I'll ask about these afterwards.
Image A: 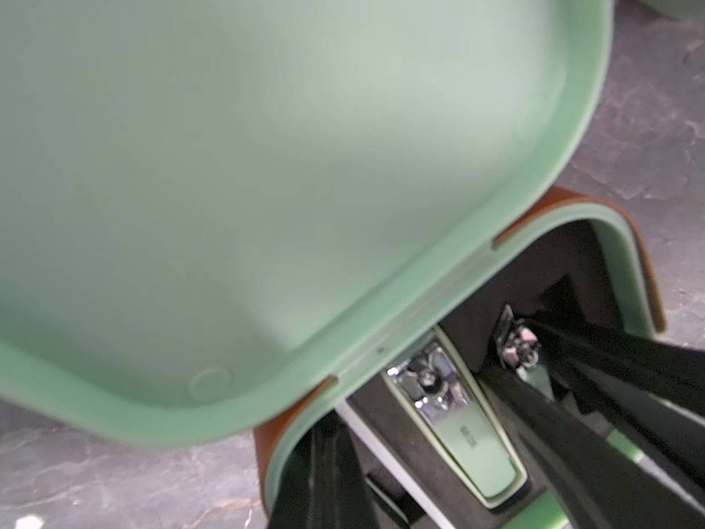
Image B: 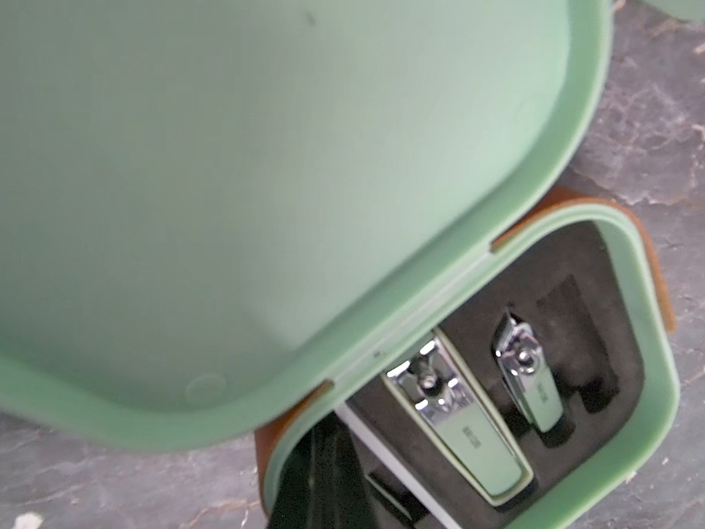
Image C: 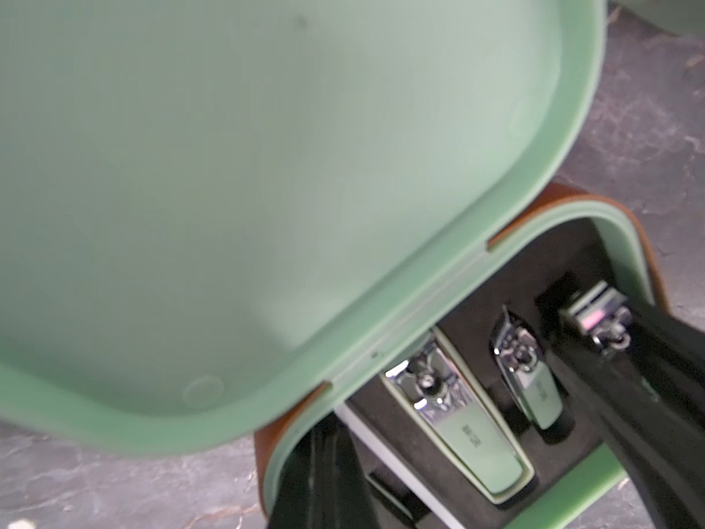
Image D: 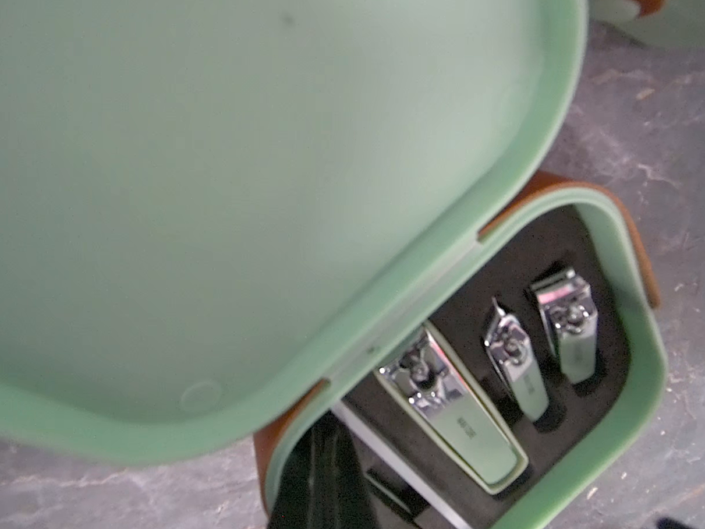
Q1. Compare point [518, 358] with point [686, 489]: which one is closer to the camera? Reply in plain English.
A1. In the comparison between point [518, 358] and point [686, 489], the closer to the camera is point [518, 358].

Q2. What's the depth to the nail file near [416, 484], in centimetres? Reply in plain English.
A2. The camera is separated from the nail file near [416, 484] by 12.1 centimeters.

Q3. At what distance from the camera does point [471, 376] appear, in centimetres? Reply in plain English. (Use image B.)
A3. In camera coordinates, point [471, 376] has a depth of 10.9 centimeters.

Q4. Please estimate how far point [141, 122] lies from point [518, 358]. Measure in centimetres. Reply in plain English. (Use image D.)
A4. Point [141, 122] and point [518, 358] are 10.7 centimeters apart.

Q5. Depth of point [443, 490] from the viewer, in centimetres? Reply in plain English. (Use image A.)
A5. The camera sees point [443, 490] at a depth of 13.0 centimeters.

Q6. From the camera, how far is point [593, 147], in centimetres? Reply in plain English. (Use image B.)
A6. From the lens, point [593, 147] is about 10.4 centimeters away.

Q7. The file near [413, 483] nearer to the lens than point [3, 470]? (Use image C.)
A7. No.

